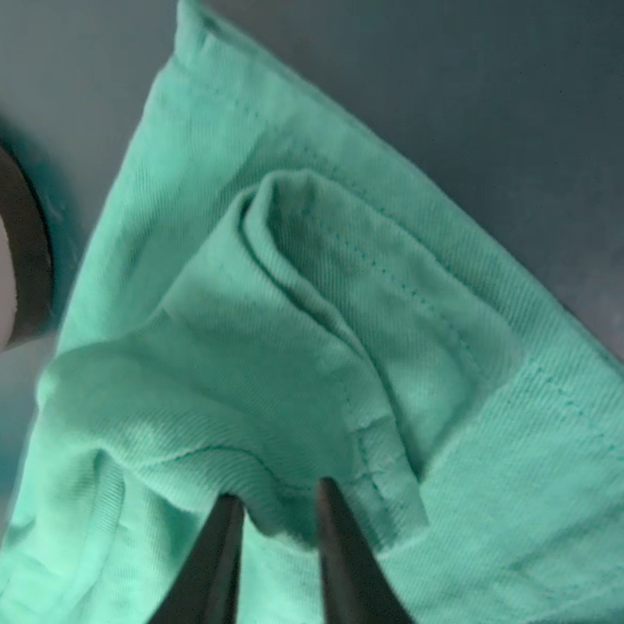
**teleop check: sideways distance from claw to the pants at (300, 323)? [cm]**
right by 1

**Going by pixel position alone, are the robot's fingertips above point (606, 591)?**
yes

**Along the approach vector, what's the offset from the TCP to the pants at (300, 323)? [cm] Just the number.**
4

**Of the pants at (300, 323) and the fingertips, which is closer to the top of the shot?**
the pants at (300, 323)

